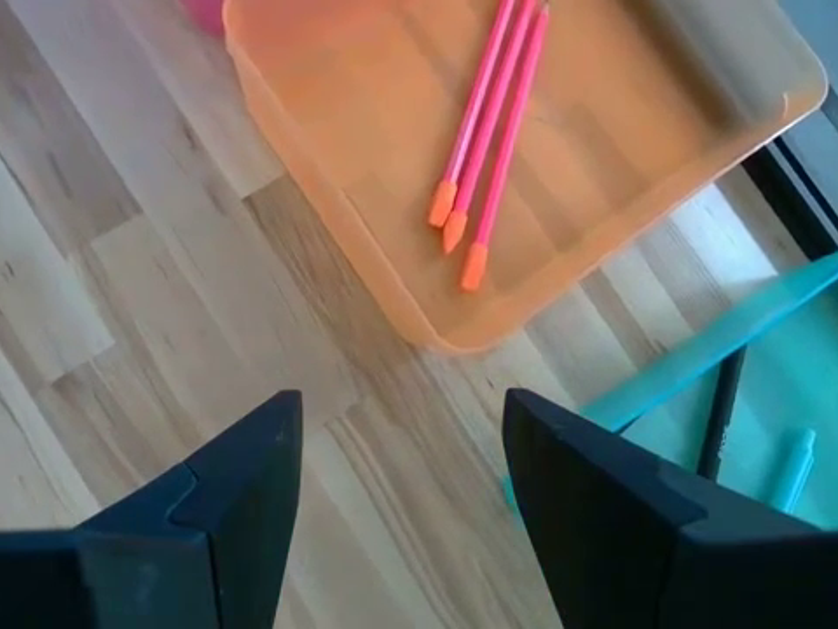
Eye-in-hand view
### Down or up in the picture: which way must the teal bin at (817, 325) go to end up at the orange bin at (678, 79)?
up

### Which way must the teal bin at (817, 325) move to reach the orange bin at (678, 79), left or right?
left

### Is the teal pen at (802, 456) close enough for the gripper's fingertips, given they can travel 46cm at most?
Yes

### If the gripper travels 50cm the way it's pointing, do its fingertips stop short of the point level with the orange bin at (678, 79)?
No

